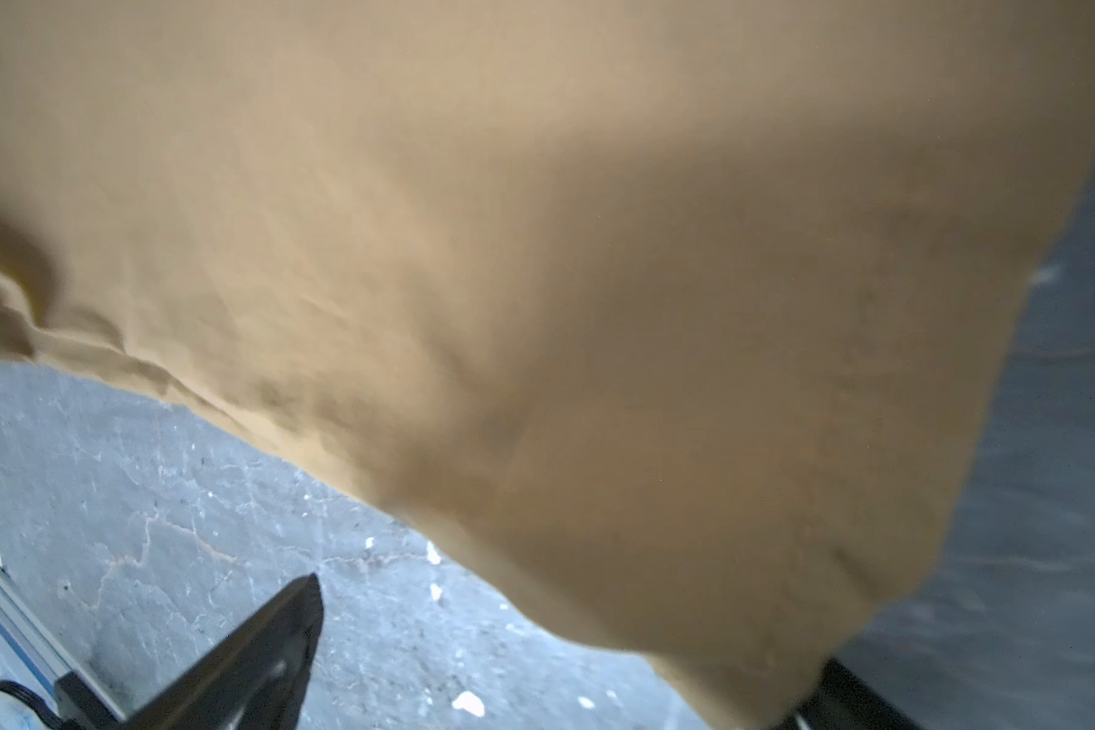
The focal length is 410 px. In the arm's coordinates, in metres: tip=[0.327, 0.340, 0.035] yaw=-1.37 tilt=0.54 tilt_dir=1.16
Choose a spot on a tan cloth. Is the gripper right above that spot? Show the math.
Tan cloth: at (317, 201)
Spot straight below the gripper: (548, 553)
Error right in the image: about -0.068 m
Error up in the image: about 0.089 m
Image right, in the arm's axes = (cos(yaw), sin(yaw)) = (cos(-1.37), sin(-1.37)) = (0.199, -0.980)
Image up, in the arm's axes = (-sin(yaw), cos(yaw)) = (0.980, 0.199)
Move = error right * image right + error up * image up = -0.068 * (0.199, -0.980) + 0.089 * (0.980, 0.199) = (0.074, 0.084) m
Goal = tip + move = (0.327, 0.340) + (0.074, 0.084) = (0.401, 0.424) m
Length of the move = sqrt(0.074^2 + 0.084^2) = 0.112 m
Lined up (within 0.02 m)? 0.112 >= 0.02, so no
